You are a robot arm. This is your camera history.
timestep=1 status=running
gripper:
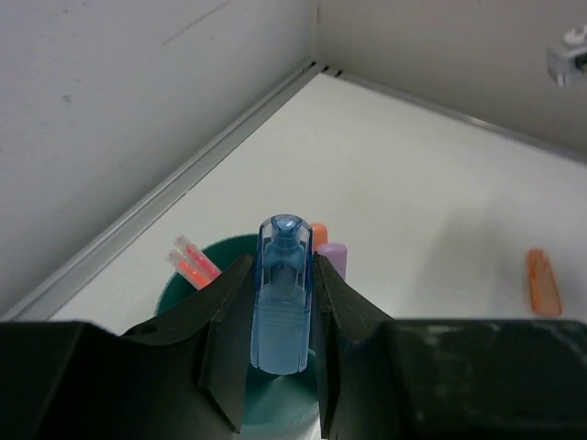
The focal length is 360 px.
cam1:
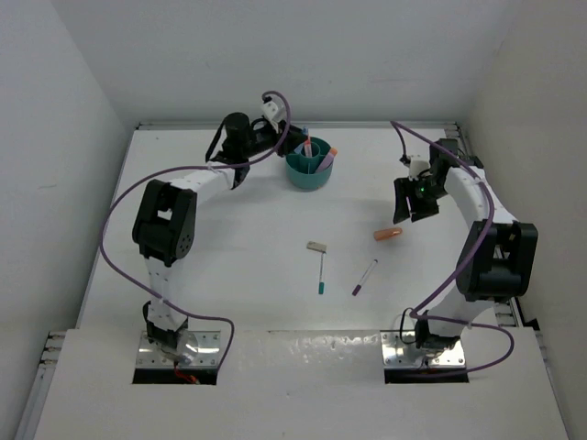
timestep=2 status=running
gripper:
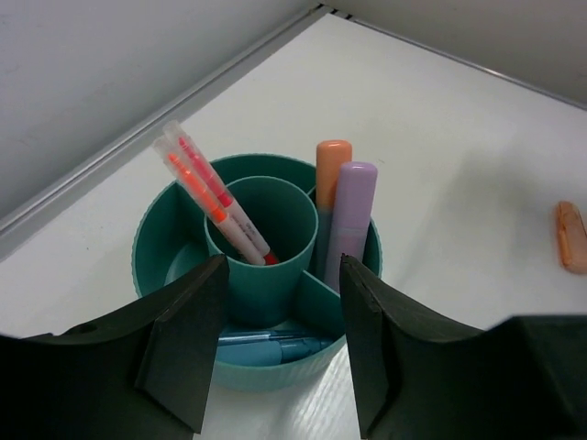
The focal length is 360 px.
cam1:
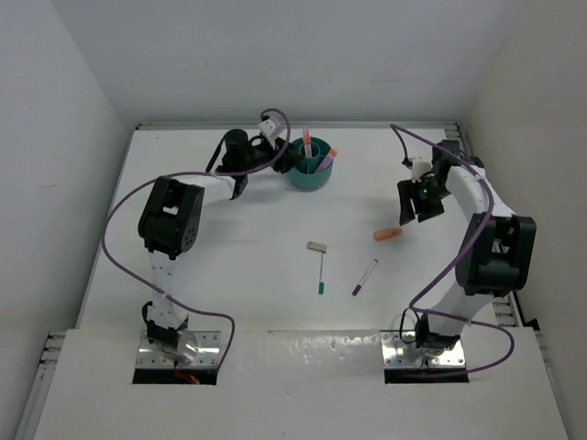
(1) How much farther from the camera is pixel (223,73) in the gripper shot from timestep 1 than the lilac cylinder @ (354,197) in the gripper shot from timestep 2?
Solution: 314 millimeters
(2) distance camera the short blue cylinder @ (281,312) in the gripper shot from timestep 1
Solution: 135 millimeters
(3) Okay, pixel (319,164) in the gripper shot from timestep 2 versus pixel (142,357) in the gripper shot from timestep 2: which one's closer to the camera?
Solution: Pixel (142,357) in the gripper shot from timestep 2
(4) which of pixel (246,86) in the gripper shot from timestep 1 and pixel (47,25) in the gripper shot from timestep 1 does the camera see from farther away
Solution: Pixel (246,86) in the gripper shot from timestep 1
